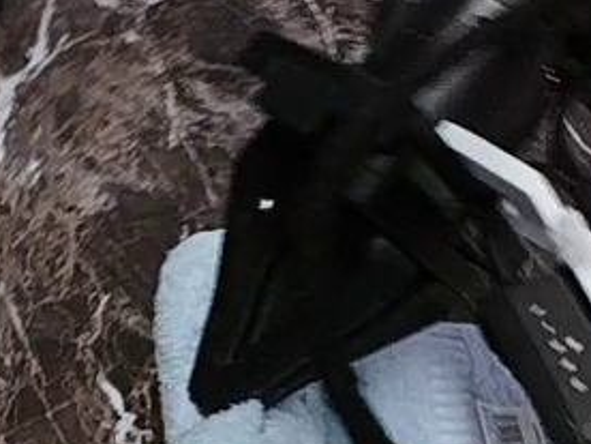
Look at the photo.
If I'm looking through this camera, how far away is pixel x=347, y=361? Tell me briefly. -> About 21.3 cm.
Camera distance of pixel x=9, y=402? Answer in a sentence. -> I'd say 22.6 cm.
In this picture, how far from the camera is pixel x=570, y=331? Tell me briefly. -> About 15.5 cm from the camera.
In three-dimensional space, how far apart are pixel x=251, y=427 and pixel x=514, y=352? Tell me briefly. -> About 8.1 cm.
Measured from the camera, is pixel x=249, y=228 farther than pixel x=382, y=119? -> yes
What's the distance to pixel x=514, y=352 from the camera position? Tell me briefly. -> 16.0 cm.
